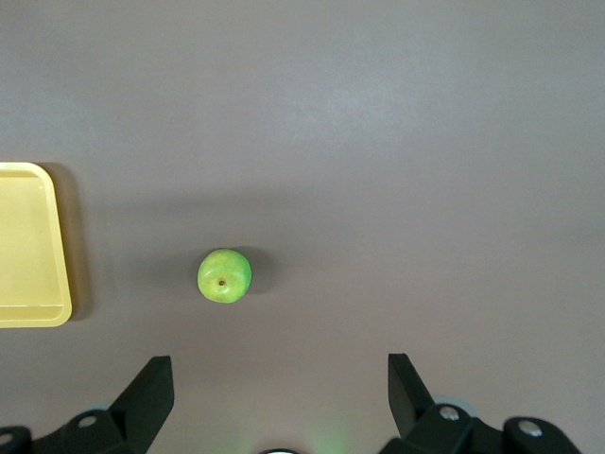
(1) The surface at (x=274, y=212) is how far from the camera?
Solution: Depth: 583 millimeters.
(2) Compute the depth of the green apple located at (x=223, y=275) in camera coordinates.
Solution: Depth: 536 millimeters.
(3) Checking: how far is the yellow-orange tray located at (x=28, y=245) from the green apple located at (x=223, y=275)?
Solution: Estimated: 334 millimeters.
(4) Looking at this photo, what's the depth of the yellow-orange tray located at (x=28, y=245)?
Solution: Estimated at 586 millimeters.
